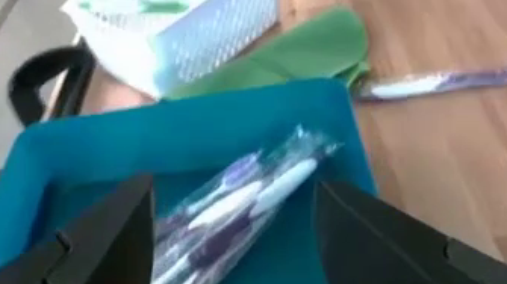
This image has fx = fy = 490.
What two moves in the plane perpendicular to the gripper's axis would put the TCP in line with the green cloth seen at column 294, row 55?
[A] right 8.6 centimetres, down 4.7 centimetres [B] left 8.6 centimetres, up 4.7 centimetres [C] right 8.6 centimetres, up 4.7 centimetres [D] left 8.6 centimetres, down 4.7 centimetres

A

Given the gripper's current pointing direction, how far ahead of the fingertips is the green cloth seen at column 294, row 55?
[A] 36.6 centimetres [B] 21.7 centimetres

A

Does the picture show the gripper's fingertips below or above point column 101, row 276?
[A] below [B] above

B

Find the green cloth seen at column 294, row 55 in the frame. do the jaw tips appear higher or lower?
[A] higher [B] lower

B

